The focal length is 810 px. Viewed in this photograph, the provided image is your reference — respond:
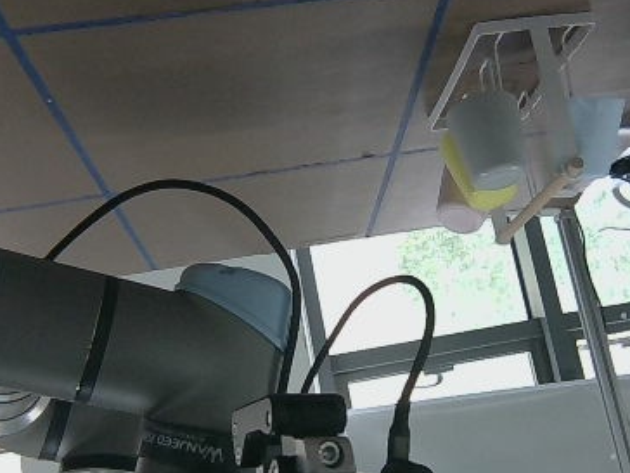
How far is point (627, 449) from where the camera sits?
1.410m

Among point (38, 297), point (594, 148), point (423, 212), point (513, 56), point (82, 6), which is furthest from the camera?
point (423, 212)

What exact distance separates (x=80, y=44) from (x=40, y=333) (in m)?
0.373

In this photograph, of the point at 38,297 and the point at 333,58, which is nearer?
the point at 38,297

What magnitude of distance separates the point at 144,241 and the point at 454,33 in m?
0.664

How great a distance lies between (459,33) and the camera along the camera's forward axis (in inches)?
33.44

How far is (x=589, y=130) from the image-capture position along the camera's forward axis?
830mm

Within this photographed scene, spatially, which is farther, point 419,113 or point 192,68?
point 419,113

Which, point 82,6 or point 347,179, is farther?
point 347,179

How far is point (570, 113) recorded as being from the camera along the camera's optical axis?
806 mm

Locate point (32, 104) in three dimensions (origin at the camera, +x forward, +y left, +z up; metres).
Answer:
(0.841, 0.285, 0.132)

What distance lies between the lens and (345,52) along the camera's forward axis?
0.848 metres

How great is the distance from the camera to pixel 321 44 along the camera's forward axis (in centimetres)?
82.2

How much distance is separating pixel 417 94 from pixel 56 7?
0.435m

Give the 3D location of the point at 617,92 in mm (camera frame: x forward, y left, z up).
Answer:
(1066, -400, 190)

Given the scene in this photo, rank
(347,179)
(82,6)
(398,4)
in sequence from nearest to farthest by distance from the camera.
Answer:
(82,6), (398,4), (347,179)

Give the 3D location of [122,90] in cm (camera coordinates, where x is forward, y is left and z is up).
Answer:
(84.6, 19.6, 14.7)

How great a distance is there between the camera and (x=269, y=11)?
0.755 meters

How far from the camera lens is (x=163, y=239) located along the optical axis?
1323mm

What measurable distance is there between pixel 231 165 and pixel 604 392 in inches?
32.76

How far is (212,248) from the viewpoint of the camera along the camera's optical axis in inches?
55.44

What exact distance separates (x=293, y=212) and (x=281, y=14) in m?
0.565

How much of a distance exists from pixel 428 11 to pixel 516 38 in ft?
0.435
